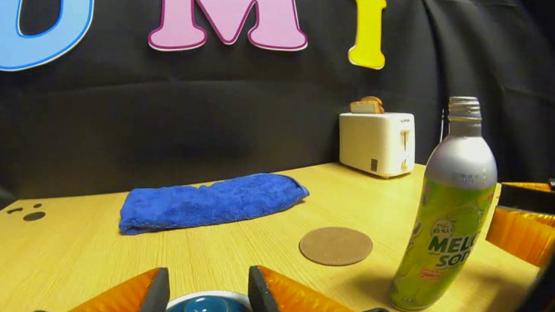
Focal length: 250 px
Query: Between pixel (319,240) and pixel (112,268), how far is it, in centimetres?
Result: 27.7 cm
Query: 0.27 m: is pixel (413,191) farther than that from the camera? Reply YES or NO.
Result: YES
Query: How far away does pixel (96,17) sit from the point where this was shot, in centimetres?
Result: 31.5 cm
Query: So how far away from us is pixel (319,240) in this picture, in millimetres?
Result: 321 mm
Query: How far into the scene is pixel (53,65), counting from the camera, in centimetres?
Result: 30.1 cm
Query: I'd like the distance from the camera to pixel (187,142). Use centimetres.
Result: 51.5 cm
